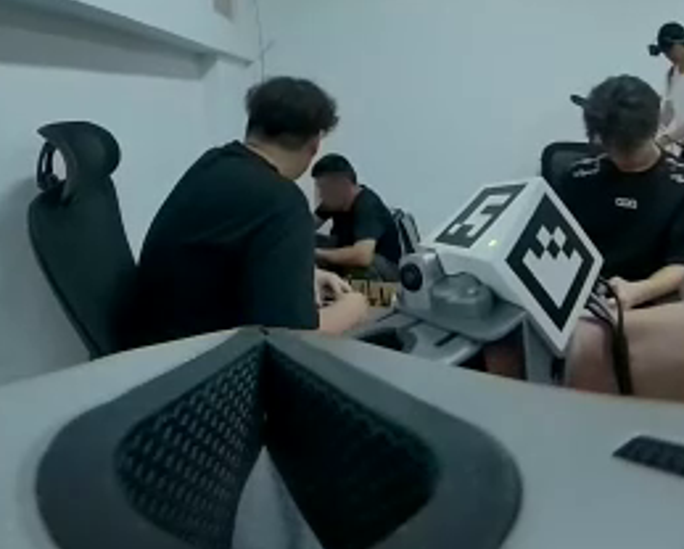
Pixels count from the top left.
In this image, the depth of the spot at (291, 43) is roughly 222cm.
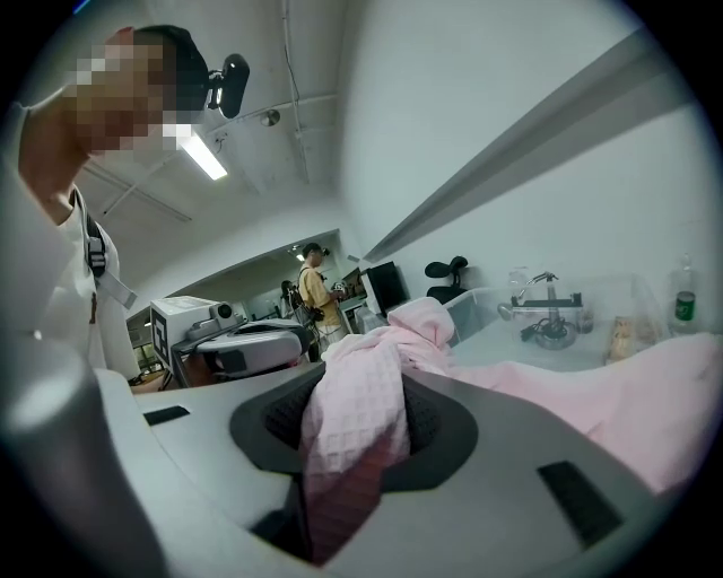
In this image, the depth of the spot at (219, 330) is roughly 15cm.
